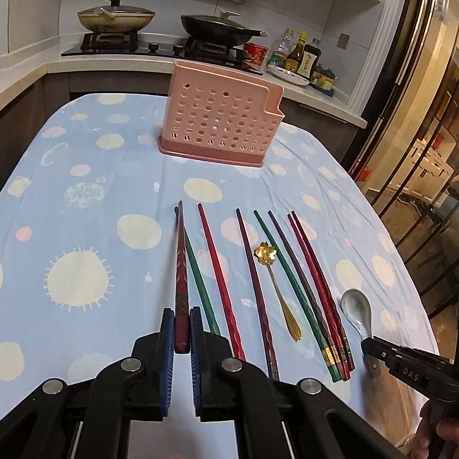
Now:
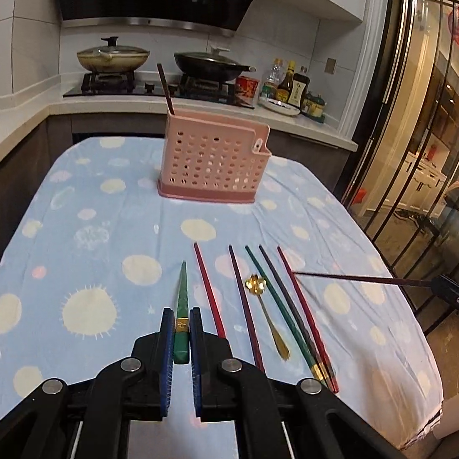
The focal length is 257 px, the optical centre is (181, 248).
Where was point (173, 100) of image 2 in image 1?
[177, 60]
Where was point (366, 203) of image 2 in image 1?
[369, 182]
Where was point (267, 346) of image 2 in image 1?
[277, 323]
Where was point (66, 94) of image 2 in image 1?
[65, 53]
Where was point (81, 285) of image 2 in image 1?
[70, 248]
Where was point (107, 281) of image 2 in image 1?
[99, 243]
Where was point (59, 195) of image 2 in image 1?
[51, 151]
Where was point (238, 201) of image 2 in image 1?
[246, 163]
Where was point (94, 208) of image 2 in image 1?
[88, 164]
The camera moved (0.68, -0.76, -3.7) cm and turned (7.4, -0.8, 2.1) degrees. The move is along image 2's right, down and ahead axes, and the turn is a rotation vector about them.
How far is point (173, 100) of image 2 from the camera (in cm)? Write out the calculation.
Same point in image 1: (177, 60)
Lens distortion: too large to triangulate
Depth ≈ 81.1 cm
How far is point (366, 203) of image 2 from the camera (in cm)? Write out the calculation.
Same point in image 1: (369, 182)
Lens distortion: too large to triangulate
Depth ≈ 198.4 cm
